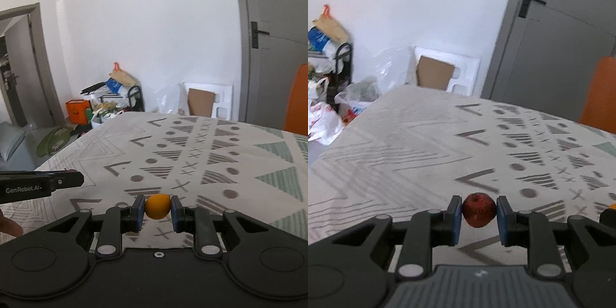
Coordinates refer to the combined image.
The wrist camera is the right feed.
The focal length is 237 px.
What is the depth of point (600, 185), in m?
0.28
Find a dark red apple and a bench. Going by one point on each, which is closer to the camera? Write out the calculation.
Dark red apple: at (479, 210), depth ≈ 13.2 cm
Bench: at (407, 153), depth ≈ 24.6 cm
Compare the depths: 13.2 < 24.6
Closer: dark red apple
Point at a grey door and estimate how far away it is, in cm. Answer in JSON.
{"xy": [572, 13], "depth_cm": 131.7}
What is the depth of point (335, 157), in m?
0.21
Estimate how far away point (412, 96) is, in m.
0.36
